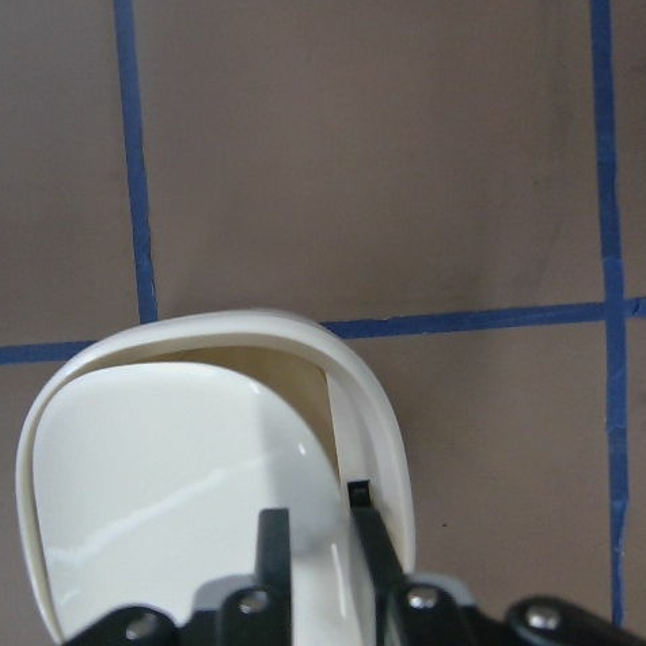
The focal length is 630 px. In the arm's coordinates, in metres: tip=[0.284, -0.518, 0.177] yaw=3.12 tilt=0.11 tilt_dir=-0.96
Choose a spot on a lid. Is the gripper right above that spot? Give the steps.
Lid: pixel (175, 483)
Where the gripper would land: (320, 516)
Error right in the image ≈ -0.045 m
Error up in the image ≈ 0.007 m
Image right, in the arm's axes = (cos(yaw), sin(yaw)) = (cos(3.12), sin(3.12)) = (-1.000, 0.022)
Image up, in the arm's axes = (-sin(yaw), cos(yaw)) = (-0.022, -1.000)
Move = error right · image right + error up · image up = -0.045 · (-1.000, 0.022) + 0.007 · (-0.022, -1.000) = (0.045, -0.008) m
Goal = tip + move = (0.284, -0.518) + (0.045, -0.008) = (0.329, -0.526) m
Length of the move = √(0.045² + (-0.008)²) = 0.046 m
Lined up (within 0.02 m)? 0.046 ≥ 0.02, so no
